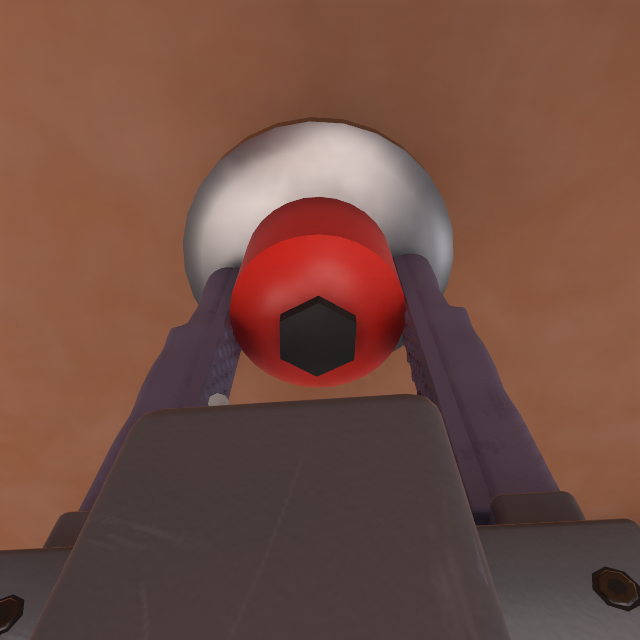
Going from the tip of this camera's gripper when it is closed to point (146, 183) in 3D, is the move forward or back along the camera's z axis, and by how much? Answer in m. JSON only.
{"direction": "forward", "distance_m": 0.061}

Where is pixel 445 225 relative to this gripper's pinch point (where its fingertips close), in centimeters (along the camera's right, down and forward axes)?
(4.0, -1.8, -0.7)

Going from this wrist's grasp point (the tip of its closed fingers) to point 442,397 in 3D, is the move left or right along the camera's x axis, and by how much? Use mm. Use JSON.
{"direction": "right", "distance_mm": 24}

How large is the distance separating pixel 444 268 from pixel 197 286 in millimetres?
83

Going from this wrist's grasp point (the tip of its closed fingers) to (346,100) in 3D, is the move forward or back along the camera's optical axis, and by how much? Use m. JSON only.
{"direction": "forward", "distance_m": 0.043}

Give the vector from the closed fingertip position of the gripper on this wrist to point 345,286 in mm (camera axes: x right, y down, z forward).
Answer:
(6, 4, -43)

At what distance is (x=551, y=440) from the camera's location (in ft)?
1.012

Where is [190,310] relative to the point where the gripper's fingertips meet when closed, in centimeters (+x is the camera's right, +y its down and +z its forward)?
(-6.7, 0.7, 9.4)

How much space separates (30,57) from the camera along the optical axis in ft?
0.666

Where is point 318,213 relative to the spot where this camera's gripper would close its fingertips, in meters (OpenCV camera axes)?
(0.000, -0.018, -0.028)

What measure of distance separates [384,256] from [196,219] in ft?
0.208

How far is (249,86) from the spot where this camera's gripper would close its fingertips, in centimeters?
9.8

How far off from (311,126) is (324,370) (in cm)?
7.1

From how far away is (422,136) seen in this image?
219 mm

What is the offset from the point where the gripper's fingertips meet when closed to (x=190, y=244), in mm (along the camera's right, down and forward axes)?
(-42, -12, -4)

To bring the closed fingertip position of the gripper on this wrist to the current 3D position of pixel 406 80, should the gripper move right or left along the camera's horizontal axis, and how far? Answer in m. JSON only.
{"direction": "right", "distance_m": 0.036}

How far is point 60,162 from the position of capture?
0.224m

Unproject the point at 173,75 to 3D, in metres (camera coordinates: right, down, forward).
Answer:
(-0.060, -0.100, 0.206)

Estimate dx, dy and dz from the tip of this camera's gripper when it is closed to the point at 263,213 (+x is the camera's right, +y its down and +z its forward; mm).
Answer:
(-17, -21, -12)

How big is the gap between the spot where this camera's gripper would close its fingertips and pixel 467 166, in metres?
0.104
